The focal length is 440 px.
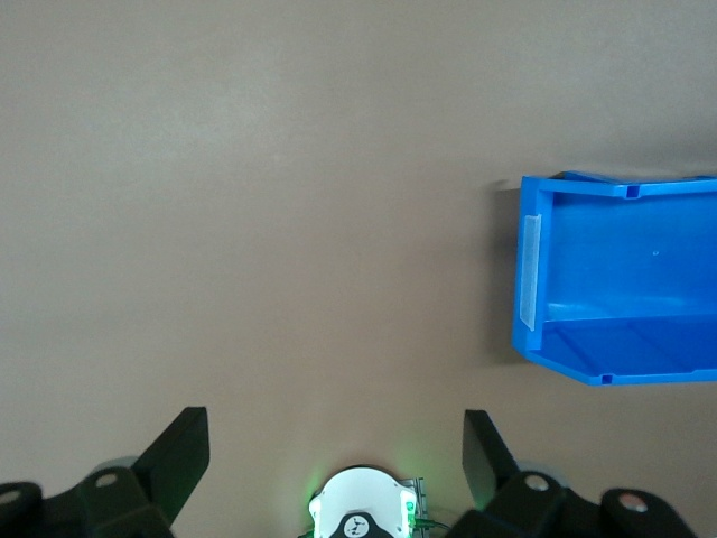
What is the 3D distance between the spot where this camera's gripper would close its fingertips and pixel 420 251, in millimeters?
469

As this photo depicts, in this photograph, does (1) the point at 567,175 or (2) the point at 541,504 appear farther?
(1) the point at 567,175

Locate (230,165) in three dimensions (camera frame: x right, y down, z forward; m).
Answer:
(-0.176, -0.145, 0.581)

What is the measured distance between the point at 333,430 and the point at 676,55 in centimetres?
70.3

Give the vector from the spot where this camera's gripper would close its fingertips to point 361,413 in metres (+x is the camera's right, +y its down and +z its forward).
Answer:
(0.009, 0.159, 0.526)

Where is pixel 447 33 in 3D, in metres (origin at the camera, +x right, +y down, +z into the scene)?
(0.106, -0.298, 0.534)

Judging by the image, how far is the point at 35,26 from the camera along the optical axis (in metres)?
0.535

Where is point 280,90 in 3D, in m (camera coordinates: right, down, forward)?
(-0.104, -0.235, 0.553)

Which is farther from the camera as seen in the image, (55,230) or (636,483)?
(636,483)

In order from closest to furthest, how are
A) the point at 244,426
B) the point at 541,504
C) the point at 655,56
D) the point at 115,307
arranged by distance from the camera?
the point at 541,504
the point at 655,56
the point at 115,307
the point at 244,426

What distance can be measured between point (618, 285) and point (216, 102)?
0.615m

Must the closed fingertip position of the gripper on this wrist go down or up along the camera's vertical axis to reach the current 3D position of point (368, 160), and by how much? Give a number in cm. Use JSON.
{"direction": "up", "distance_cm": 21.3}

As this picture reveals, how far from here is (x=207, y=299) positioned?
63.7cm

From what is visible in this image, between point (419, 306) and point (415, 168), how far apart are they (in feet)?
0.648

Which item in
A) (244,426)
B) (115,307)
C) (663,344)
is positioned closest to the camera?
(663,344)

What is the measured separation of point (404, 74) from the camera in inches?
21.58

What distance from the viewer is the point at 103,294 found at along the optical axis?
63.7cm

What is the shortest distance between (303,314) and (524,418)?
0.389 meters

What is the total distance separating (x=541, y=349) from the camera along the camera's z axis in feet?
1.948

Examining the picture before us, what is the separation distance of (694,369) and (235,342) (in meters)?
0.609

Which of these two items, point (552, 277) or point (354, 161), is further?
point (552, 277)

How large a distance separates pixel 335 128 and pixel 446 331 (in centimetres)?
33.0

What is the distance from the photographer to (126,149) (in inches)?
22.69

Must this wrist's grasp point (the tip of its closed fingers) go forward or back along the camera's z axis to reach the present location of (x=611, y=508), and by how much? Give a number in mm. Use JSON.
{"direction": "back", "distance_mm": 70}

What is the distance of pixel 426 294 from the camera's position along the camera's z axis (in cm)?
63.3

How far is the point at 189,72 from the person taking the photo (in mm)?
547

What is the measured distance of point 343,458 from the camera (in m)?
0.716
